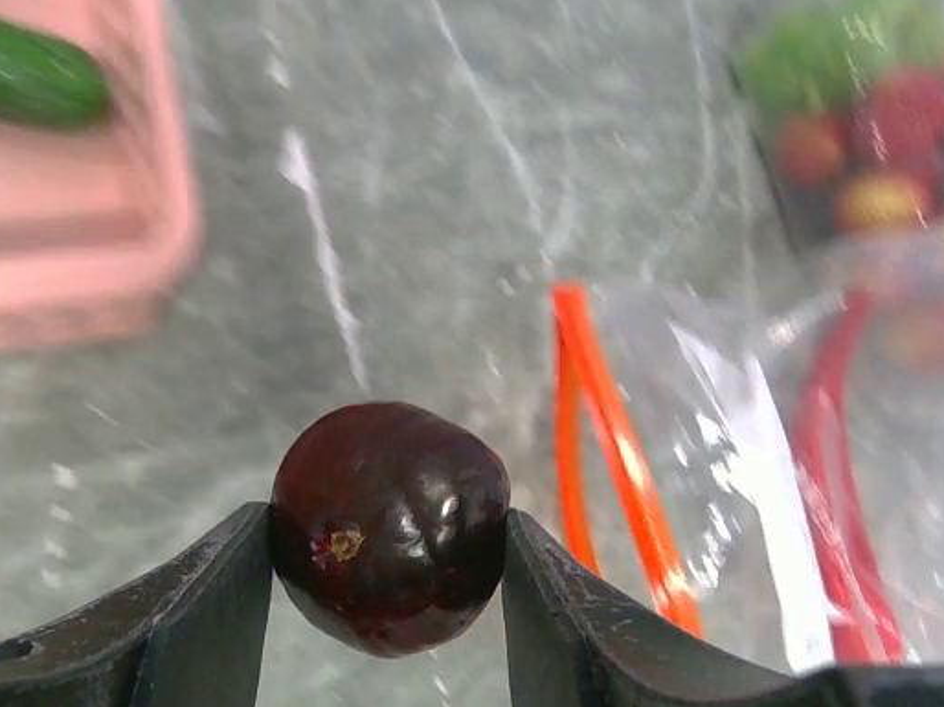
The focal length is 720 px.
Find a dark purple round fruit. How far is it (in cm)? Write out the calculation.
Position in the image: (388, 496)
Opposite edges: (376, 654), (399, 403)
Span in pixels = √((399 - 376)² + (654 - 403)²) = 252 px
Real span ≈ 5.0 cm
Distance = focal length × real span / span in pixels = 720 × 5.0 / 252 = 14.3 cm
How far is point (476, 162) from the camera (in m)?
0.29
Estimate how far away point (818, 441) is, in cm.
32.2
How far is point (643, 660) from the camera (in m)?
0.07
